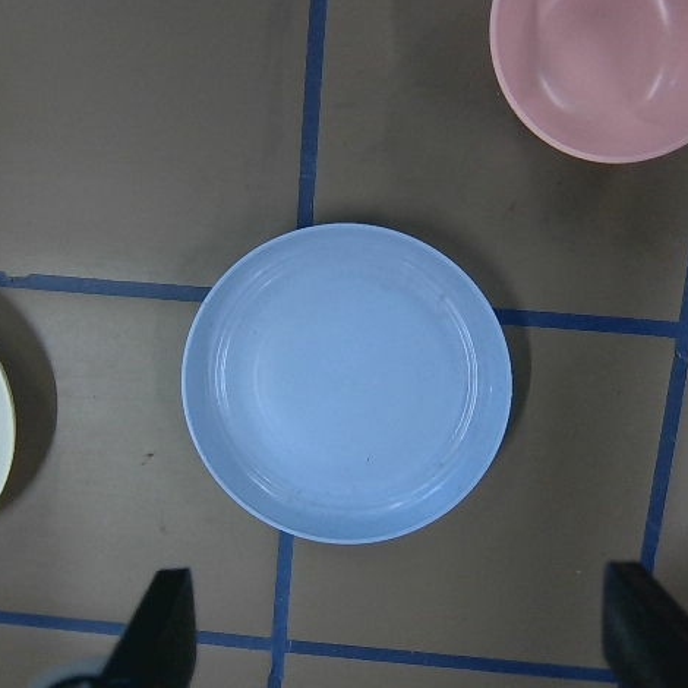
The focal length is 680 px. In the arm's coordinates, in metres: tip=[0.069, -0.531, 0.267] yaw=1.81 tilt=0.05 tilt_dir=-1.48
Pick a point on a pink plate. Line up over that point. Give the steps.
Pink plate: pixel (615, 72)
Where the gripper would land: (385, 382)
Error right in the image ≈ 0.135 m
Error up in the image ≈ 0.181 m
Image right, in the arm's axes = (cos(yaw), sin(yaw)) = (cos(1.81), sin(1.81)) = (-0.237, 0.972)
Image up, in the arm's axes = (-sin(yaw), cos(yaw)) = (-0.972, -0.237)
Move = error right × image right + error up × image up = 0.135 × (-0.237, 0.972) + 0.181 × (-0.972, -0.237) = (-0.208, 0.088) m
Target = tip + move = (0.069, -0.531) + (-0.208, 0.088) = (-0.139, -0.443) m
Distance to move = √((-0.208)² + 0.088²) = 0.226 m
Lined up already (within 0.02 m)? 0.226 ≥ 0.02, so no
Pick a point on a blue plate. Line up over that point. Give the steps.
Blue plate: pixel (346, 369)
Where the gripper would land: (385, 382)
Error right in the image ≈ -0.025 m
Error up in the image ≈ 0.008 m
Image right, in the arm's axes = (cos(yaw), sin(yaw)) = (cos(1.81), sin(1.81)) = (-0.237, 0.972)
Image up, in the arm's axes = (-sin(yaw), cos(yaw)) = (-0.972, -0.237)
Move = error right × image right + error up × image up = -0.025 × (-0.237, 0.972) + 0.008 × (-0.972, -0.237) = (-0.002, -0.026) m
Target = tip + move = (0.069, -0.531) + (-0.002, -0.026) = (0.067, -0.557) m
Distance to move = √((-0.002)² + (-0.026)²) = 0.026 m
Lined up already (within 0.02 m)? 0.026 ≥ 0.02, so no
